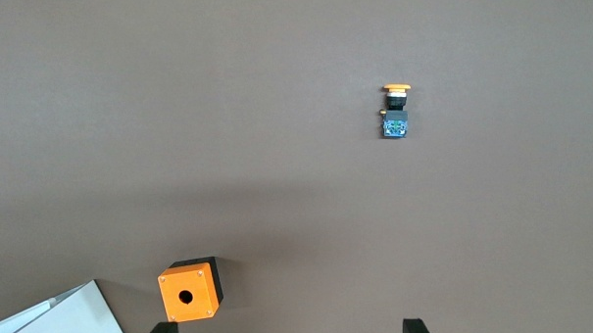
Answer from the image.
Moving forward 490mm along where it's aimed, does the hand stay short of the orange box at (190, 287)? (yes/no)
No
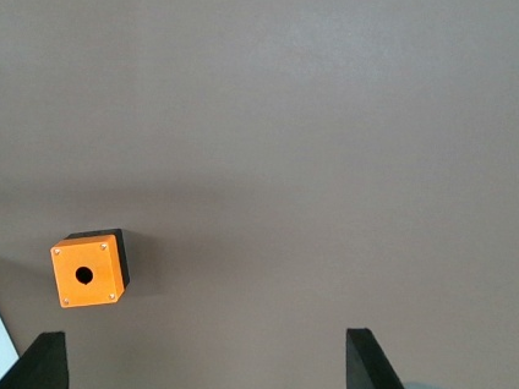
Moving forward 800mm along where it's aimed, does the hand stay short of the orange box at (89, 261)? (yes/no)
No
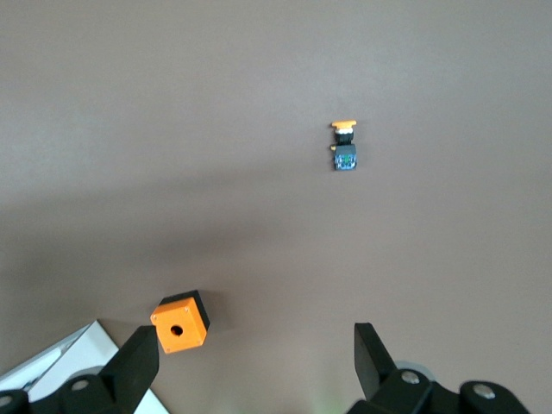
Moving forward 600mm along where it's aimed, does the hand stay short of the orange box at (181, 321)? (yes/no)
No
